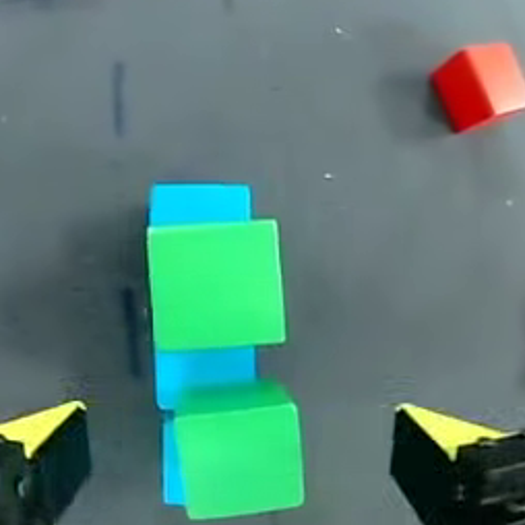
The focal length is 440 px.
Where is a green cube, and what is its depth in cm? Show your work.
Location: (215, 278)
Endpoints: (152, 290), (280, 280)
Size in the image = sqrt((280 - 152)^2 + (290 - 280)^2) = 128 px
True size ≈ 2.9 cm
Depth = focal length * true size / size in the image = 440 * 2.9 / 128 = 10.0 cm
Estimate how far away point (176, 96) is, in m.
0.16
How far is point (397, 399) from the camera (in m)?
0.16
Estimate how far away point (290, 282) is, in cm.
16.1
